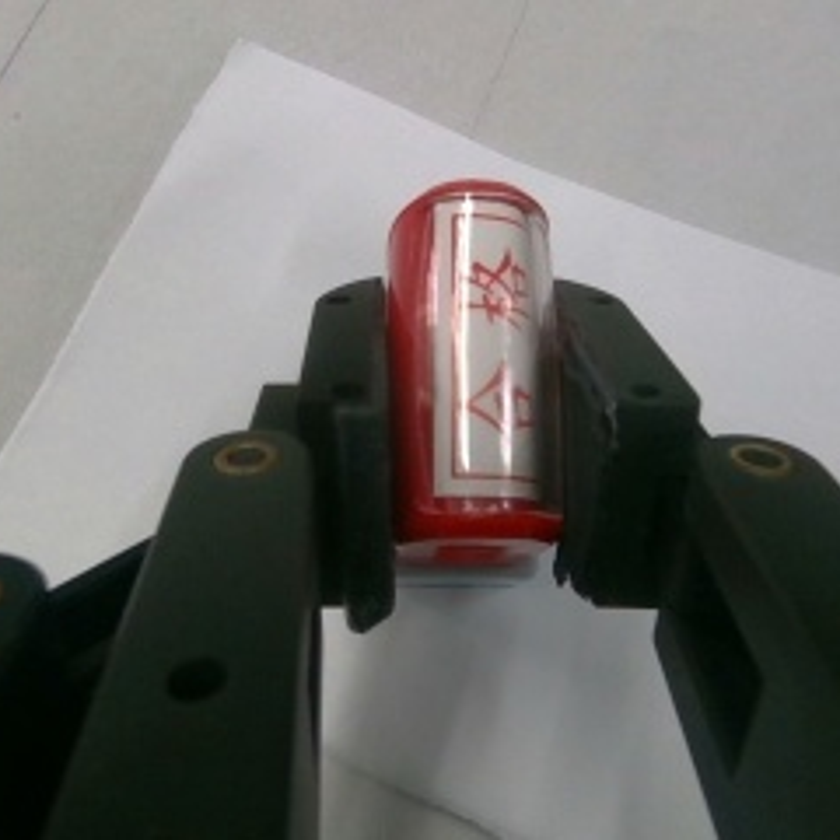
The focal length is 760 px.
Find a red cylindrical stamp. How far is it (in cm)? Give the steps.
Position in the image: (467, 236)
Opposite edges: (466, 183), (479, 564)
Size in pixels = sqrt((479 - 466)^2 + (564 - 183)^2) = 381 px
True size ≈ 5.2 cm
Distance = focal length * true size / size in pixels = 760 * 5.2 / 381 = 10.4 cm
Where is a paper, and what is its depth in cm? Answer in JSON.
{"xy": [495, 701], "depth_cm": 11.5}
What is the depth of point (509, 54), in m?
0.148
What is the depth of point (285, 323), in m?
0.130
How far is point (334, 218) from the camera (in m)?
0.135
